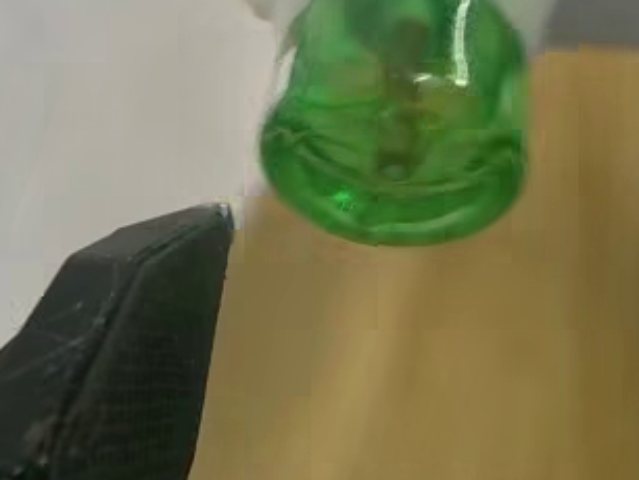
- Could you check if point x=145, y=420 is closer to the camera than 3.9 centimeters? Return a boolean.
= False
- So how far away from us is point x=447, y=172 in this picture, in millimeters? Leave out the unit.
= 136
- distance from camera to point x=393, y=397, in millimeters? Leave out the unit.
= 393
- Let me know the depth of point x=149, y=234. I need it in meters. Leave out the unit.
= 0.09
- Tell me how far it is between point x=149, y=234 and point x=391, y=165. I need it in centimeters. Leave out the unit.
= 6
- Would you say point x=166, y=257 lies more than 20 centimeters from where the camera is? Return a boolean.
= False
